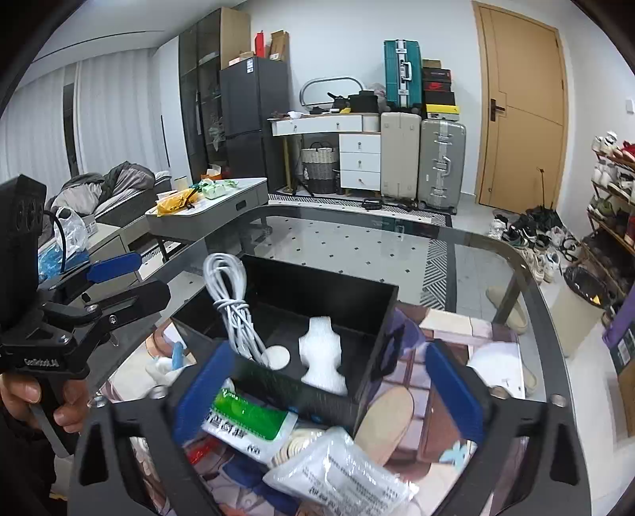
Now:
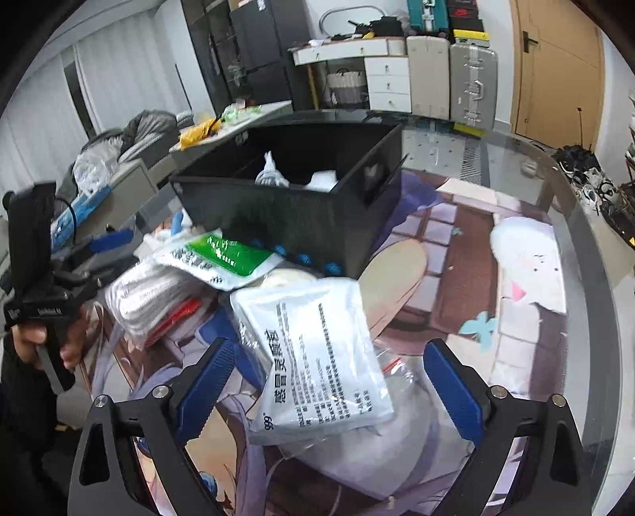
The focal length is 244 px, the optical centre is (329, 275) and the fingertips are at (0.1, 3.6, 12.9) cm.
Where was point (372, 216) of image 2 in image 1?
[372, 384]
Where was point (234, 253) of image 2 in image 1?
[258, 416]
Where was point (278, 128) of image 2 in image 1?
[276, 264]
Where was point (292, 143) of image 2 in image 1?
[287, 283]
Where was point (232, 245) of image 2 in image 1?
[253, 406]
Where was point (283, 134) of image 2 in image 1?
[278, 272]
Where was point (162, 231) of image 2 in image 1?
[162, 357]
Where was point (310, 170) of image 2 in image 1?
[304, 309]
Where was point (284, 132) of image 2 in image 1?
[281, 270]
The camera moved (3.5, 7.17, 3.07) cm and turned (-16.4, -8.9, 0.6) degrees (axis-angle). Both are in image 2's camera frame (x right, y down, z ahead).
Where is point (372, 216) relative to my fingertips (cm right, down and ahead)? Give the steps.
In image 1: (372, 384)
Lens distortion: too large to triangulate
Depth by eye: about 15.3 cm
Right of the camera = (x - centre x) * depth / focal length = (372 - 329) * 15.3 / 244 = 2.7 cm
Down from the camera = (y - centre y) * depth / focal length = (216 - 275) * 15.3 / 244 = -3.7 cm
From the fingertips = (right, down, depth) - fingertips = (2.7, -3.7, 15.3) - (0.1, 3.6, 12.9) = (2.6, -7.3, 2.4) cm
If I closed now, would that point be between the fingertips? no
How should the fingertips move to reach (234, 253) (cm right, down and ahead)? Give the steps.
In image 1: (258, 416)
Lens distortion: too large to triangulate
Depth by eye: about 15.4 cm
Right of the camera: about -6.3 cm
Down from the camera: about -1.5 cm
From the fingertips = (right, down, depth) - fingertips = (-6.3, -1.5, 15.4) - (0.1, 3.6, 12.9) = (-6.4, -5.1, 2.5) cm
If I closed now, would that point be between the fingertips? no
